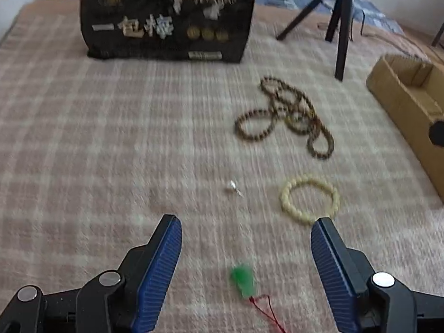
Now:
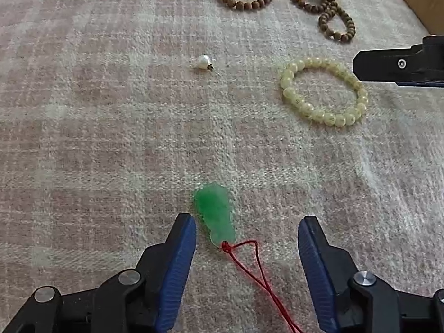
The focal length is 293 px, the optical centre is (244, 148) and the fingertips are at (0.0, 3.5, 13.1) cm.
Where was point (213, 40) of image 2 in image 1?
[235, 168]
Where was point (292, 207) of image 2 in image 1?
[289, 275]
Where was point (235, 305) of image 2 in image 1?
[257, 332]
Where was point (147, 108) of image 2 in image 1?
[198, 218]
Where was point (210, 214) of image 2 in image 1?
[241, 280]
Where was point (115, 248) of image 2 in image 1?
[186, 303]
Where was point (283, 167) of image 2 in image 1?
[283, 252]
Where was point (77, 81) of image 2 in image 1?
[148, 198]
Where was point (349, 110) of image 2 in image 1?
[326, 210]
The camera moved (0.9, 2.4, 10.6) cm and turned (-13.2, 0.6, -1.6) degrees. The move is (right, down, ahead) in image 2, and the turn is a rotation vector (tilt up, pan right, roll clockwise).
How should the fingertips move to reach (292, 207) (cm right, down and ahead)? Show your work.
Same point in image 1: (289, 275)
Lens distortion: too large to triangulate
Depth by eye ~ 14.9 cm
Right of the camera = (x - centre x) * depth / focal length = (292 - 244) * 14.9 / 293 = 2.4 cm
Down from the camera = (y - centre y) * depth / focal length = (207 - 148) * 14.9 / 293 = 3.0 cm
Offset = (right, down, depth) - fingertips = (2.4, 3.0, 14.9) - (0.0, 3.5, 13.1) = (2.4, -0.5, 1.8) cm
Would the fingertips close on that exact spot? no
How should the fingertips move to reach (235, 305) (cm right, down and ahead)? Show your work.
Same point in image 1: (257, 332)
Lens distortion: too large to triangulate
Depth by eye ~ 12.1 cm
Right of the camera ~ -0.4 cm
Down from the camera ~ 7.3 cm
Offset = (right, down, depth) - fingertips = (-0.4, 7.3, 12.1) - (0.0, 3.5, 13.1) = (-0.4, 3.8, -1.0) cm
Would the fingertips close on that exact spot? no
